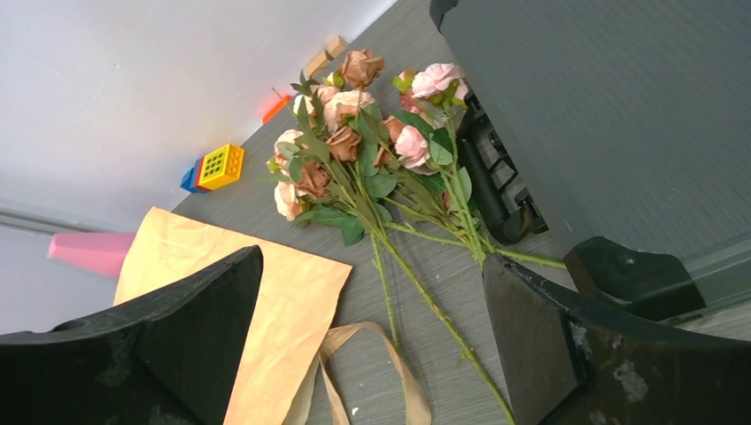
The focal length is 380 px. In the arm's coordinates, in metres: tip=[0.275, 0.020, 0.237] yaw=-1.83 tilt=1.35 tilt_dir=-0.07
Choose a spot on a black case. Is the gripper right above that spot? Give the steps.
Black case: pixel (602, 106)
Spot straight below the gripper: (501, 299)
Offset right in the picture ≈ 0.078 m
Offset up in the picture ≈ 0.107 m
Picture right, in the arm's axes = (cos(yaw), sin(yaw)) = (cos(-1.83), sin(-1.83)) = (-0.256, -0.967)
Picture up, in the arm's axes = (-sin(yaw), cos(yaw)) = (0.967, -0.256)
Move = offset right × picture right + offset up × picture up = 0.078 × (-0.256, -0.967) + 0.107 × (0.967, -0.256) = (0.084, -0.103) m
New position = tip + move = (0.275, 0.020) + (0.084, -0.103) = (0.359, -0.083) m
Distance to move = √(0.084² + (-0.103)²) = 0.133 m
Lined up (within 0.02 m)? 0.133 ≥ 0.02, so no
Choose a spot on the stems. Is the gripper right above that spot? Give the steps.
Stems: pixel (427, 297)
Spot straight below the gripper: (501, 299)
Offset right in the picture ≈ -0.115 m
Offset up in the picture ≈ 0.028 m
Picture right, in the arm's axes = (cos(yaw), sin(yaw)) = (cos(-1.83), sin(-1.83)) = (-0.256, -0.967)
Picture up, in the arm's axes = (-sin(yaw), cos(yaw)) = (0.967, -0.256)
Move = offset right × picture right + offset up × picture up = -0.115 × (-0.256, -0.967) + 0.028 × (0.967, -0.256) = (0.057, 0.104) m
New position = tip + move = (0.275, 0.020) + (0.057, 0.104) = (0.332, 0.124) m
Distance to move = √(0.057² + 0.104²) = 0.119 m
Lined up (within 0.02 m)? 0.119 ≥ 0.02, so no
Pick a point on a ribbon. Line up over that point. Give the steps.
Ribbon: pixel (415, 404)
Spot straight below the gripper: (501, 299)
Offset right in the picture ≈ -0.134 m
Offset up in the picture ≈ -0.068 m
Picture right, in the arm's axes = (cos(yaw), sin(yaw)) = (cos(-1.83), sin(-1.83)) = (-0.256, -0.967)
Picture up, in the arm's axes = (-sin(yaw), cos(yaw)) = (0.967, -0.256)
Move = offset right × picture right + offset up × picture up = -0.134 × (-0.256, -0.967) + (-0.068) × (0.967, -0.256) = (-0.031, 0.147) m
New position = tip + move = (0.275, 0.020) + (-0.031, 0.147) = (0.244, 0.167) m
Distance to move = √((-0.031)² + 0.147²) = 0.150 m
Already lined up (within 0.02 m)? 0.150 ≥ 0.02, so no
